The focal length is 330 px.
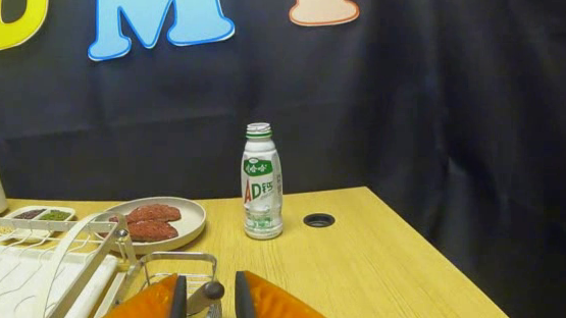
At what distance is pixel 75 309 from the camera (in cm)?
28.2

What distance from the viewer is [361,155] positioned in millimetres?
743

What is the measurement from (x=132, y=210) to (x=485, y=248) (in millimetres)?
761

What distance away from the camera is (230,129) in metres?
0.693

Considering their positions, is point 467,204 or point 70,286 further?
point 467,204

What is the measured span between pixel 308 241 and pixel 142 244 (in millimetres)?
241

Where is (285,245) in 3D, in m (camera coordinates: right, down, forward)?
(0.007, 0.145, 0.481)

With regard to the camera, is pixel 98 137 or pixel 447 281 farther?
pixel 98 137

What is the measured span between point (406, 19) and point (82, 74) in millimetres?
769

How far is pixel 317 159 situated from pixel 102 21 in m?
0.604

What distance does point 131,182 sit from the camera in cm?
69.8

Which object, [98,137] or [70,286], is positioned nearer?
[70,286]

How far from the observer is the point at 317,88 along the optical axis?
27.39 inches

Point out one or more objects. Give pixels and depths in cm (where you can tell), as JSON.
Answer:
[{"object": "white drink bottle", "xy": [262, 194], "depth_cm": 47.2}, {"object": "wooden table", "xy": [384, 285], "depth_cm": 35.0}, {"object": "small divided sauce dish", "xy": [42, 214]}]

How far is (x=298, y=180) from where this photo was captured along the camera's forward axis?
73.4 cm

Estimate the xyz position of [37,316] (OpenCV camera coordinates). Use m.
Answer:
(-0.166, 0.136, 0.165)

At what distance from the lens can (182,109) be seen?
2.216 feet

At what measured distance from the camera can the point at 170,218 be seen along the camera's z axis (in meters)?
0.555
